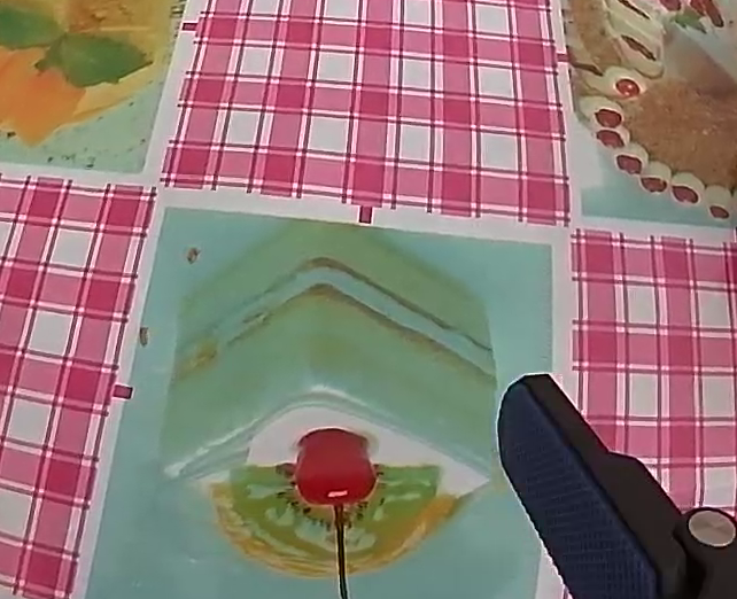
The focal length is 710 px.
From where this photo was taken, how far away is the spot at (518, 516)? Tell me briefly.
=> Approximately 17.7cm.
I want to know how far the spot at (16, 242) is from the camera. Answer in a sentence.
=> The camera is 19.2cm from the spot at (16, 242).
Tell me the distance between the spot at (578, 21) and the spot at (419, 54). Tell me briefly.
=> Approximately 6.2cm.
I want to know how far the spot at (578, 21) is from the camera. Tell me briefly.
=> 22.9cm from the camera.
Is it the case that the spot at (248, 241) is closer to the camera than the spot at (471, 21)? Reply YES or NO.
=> YES
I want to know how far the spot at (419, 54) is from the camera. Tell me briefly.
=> 22.1cm.
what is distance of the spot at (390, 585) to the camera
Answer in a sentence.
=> I'd say 17.0cm.
